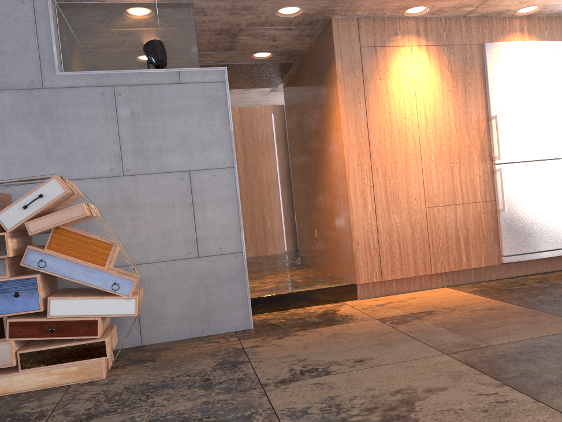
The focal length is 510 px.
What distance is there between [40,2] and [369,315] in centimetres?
351

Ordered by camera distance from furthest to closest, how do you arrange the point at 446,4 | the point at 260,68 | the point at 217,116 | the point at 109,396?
the point at 260,68 > the point at 446,4 > the point at 217,116 > the point at 109,396

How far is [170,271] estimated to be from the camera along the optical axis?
4.09 metres

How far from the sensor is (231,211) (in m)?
4.19

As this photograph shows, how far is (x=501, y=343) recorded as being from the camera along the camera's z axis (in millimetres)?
3067

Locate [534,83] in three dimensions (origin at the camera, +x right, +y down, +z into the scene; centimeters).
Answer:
(264, -133, 524)

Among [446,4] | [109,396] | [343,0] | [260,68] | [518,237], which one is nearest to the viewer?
[109,396]

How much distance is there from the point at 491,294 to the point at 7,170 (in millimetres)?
4107

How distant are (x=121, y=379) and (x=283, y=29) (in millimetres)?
3557

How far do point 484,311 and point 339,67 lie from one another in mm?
2583

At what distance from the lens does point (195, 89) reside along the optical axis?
13.6 ft

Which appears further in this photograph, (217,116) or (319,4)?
(319,4)

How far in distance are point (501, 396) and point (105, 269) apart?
243 cm

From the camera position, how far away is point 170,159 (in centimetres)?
411

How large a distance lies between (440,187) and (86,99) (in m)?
3.33

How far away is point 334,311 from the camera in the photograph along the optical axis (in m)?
4.54

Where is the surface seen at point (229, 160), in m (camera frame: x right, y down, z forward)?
(-0.42, -0.41, 4.19)

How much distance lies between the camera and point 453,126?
5.12m

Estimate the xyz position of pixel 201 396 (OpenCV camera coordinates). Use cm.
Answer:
(-42, 99, 273)

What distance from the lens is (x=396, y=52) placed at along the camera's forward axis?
502cm

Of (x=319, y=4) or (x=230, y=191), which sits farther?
(x=319, y=4)

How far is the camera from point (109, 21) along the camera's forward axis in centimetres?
414

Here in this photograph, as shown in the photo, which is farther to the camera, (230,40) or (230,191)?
(230,40)
